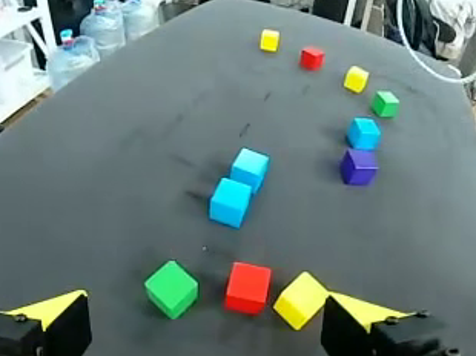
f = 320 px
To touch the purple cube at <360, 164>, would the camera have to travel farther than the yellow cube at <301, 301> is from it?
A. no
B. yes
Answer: B
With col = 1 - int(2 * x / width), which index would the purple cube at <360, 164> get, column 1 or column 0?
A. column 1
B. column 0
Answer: B
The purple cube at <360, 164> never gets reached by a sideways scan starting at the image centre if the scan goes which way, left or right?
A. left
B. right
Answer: A
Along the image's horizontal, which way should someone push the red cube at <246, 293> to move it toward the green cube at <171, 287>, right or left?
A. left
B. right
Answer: A
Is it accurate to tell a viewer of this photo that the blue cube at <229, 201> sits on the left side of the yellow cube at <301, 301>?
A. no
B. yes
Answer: B
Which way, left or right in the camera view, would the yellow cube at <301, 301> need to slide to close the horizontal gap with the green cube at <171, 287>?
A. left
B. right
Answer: A
